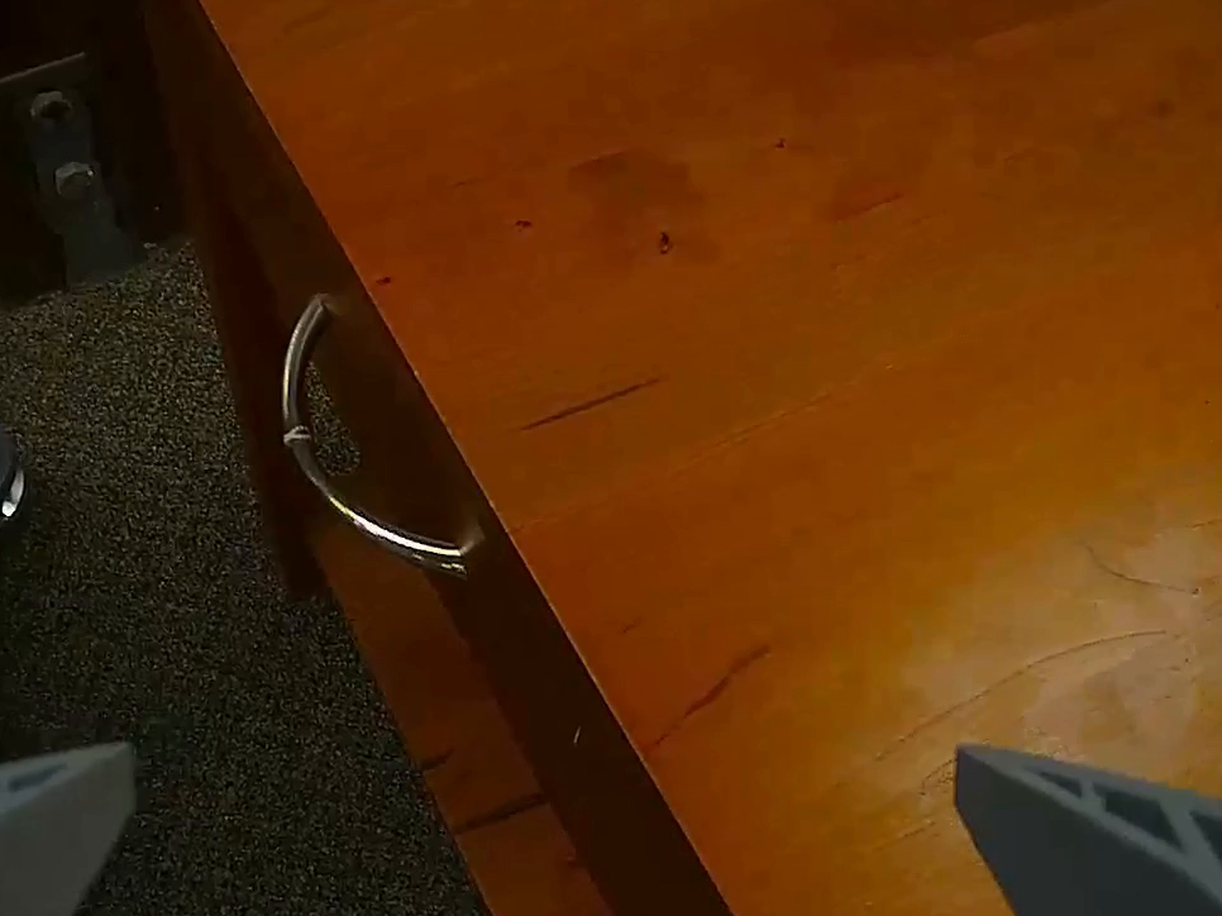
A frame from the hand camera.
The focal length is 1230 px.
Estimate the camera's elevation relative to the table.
~239 millimeters
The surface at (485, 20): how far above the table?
~0 millimeters
